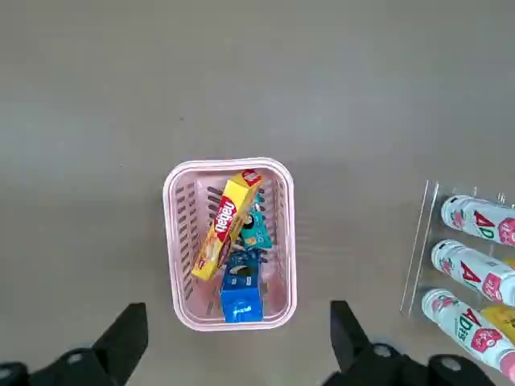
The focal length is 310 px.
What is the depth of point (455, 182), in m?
0.627
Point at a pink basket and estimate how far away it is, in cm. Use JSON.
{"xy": [194, 185], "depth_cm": 60.9}
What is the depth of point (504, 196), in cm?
63.1
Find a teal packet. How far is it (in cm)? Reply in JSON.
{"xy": [254, 235], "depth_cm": 60.2}
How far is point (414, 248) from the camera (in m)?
0.647
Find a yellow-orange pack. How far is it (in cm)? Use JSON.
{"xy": [240, 190], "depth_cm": 49.6}
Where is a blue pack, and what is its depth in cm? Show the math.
Pixel: (240, 291)
Edges: (221, 287), (260, 285)
Apparent size = √((260 − 221)² + (287 − 285)²) = 39 px
True size ≈ 6.1 cm
Distance from the camera = focal length × true size / apparent size = 310 × 6.1 / 39 = 48.5 cm
